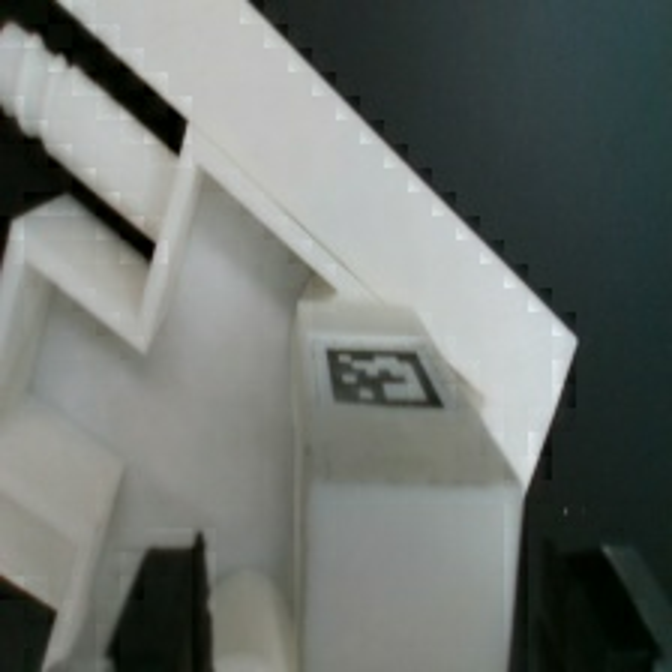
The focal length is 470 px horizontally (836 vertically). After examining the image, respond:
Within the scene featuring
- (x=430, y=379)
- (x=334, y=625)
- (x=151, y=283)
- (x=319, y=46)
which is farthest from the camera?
(x=319, y=46)

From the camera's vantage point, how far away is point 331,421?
0.08m

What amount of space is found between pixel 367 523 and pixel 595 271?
13.2cm

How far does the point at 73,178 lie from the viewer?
0.14m

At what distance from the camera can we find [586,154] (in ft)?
0.51

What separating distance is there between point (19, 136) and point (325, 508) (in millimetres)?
121

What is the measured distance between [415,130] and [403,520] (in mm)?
98

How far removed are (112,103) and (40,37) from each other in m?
0.03

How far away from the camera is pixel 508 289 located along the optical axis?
0.418 feet

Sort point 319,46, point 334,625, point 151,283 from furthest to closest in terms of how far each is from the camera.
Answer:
point 319,46, point 151,283, point 334,625

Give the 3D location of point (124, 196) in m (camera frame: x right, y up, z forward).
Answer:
(-0.057, 0.020, 0.125)

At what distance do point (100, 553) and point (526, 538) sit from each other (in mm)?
147

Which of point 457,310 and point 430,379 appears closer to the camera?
point 430,379

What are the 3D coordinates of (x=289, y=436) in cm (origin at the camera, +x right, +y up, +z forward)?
(-1.7, -2.0, 15.5)

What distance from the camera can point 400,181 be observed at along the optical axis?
0.390 feet

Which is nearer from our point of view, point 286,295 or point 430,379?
point 430,379

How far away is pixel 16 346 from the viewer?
12.7 centimetres

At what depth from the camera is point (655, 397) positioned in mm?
173

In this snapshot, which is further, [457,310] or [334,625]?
[457,310]

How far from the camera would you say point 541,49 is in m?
0.15

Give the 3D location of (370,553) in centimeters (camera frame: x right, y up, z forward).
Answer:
(0.4, -1.7, 6.4)

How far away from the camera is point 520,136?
15.2 centimetres
